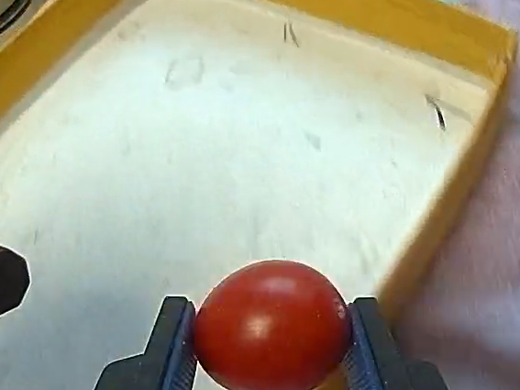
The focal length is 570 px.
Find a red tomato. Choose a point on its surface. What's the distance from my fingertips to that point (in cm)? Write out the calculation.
Where the fingertips would meet: pixel (268, 322), depth ~ 12.9 cm
Red tomato: pixel (270, 331), depth ~ 9.9 cm
Ahead = object depth - fingertip depth = 9.9 - 12.9 = -3.0 cm
Right of the fingertips ~ 0.0 cm
Down from the fingertips ~ -0.7 cm
Total distance = sqrt(ahead**2 + right**2 + down**2) = sqrt((-3.0)**2 + 0.0**2 + (-0.7)**2) = 3.1 cm
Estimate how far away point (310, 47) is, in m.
0.286
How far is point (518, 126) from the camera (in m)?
0.235
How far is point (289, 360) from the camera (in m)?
0.098
